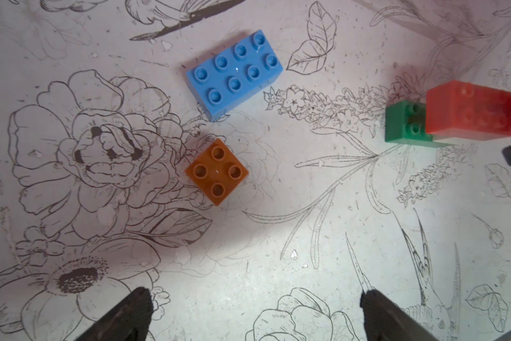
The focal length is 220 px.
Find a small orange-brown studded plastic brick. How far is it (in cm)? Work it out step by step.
Position in the image: (217, 172)
Edges: (200, 153), (233, 189)
Apparent span = √((233 − 200)² + (189 − 153)²) = 49 px
Physical span ≈ 3.1 cm
Distance = focal length × physical span ÷ apparent span = 220 × 3.1 ÷ 49 = 13.9 cm
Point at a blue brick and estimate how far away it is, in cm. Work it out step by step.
Position in the image: (239, 72)
Edges: (196, 98), (274, 54)
Apparent span = √((274 − 196)² + (98 − 54)²) = 90 px
Physical span ≈ 6.3 cm
Distance = focal length × physical span ÷ apparent span = 220 × 6.3 ÷ 90 = 15.4 cm
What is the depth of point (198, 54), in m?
0.168
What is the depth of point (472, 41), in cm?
23.9
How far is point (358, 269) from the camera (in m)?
0.197
